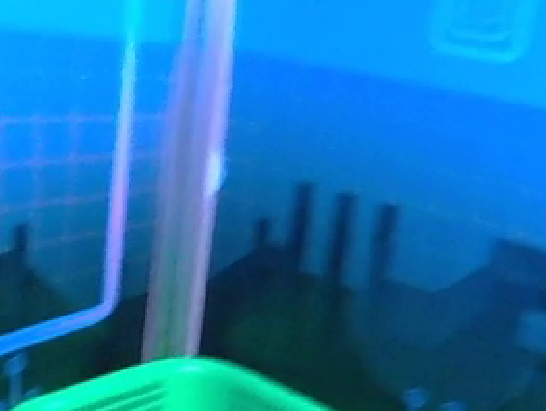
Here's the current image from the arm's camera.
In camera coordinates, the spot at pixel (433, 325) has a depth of 0.664 m.
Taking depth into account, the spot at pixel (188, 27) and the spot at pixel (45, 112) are 0.176 m apart.
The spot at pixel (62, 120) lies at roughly 0.634 m from the camera.
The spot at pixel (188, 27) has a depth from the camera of 0.728 m.
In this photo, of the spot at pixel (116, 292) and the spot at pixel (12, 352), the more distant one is the spot at pixel (116, 292).
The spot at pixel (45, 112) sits 0.617 m from the camera.
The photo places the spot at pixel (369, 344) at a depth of 0.700 m.
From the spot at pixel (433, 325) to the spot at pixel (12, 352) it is 0.367 m.
